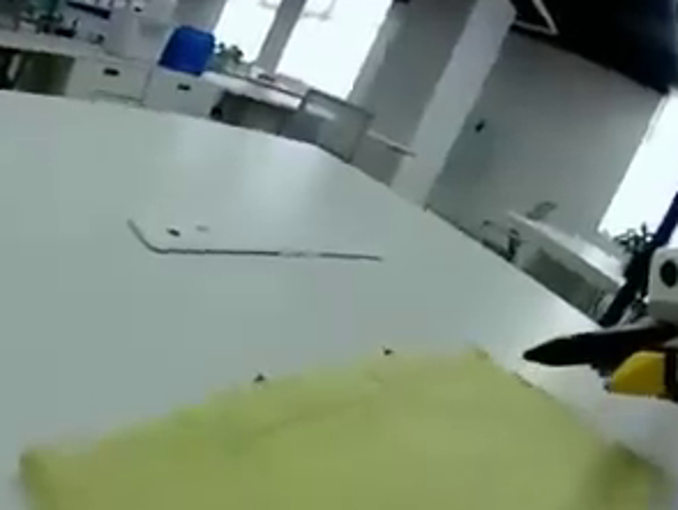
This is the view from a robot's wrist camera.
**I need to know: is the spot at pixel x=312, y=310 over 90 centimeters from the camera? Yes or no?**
no

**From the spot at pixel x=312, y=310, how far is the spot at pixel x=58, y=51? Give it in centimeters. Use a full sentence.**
The distance from the spot at pixel x=312, y=310 to the spot at pixel x=58, y=51 is 212.3 centimeters.

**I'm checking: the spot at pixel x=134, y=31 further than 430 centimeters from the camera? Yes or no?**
no

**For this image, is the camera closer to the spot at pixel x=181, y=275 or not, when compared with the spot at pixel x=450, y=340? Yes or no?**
yes

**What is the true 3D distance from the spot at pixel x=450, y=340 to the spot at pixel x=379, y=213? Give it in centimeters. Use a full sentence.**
The distance of the spot at pixel x=450, y=340 from the spot at pixel x=379, y=213 is about 40.2 centimeters.

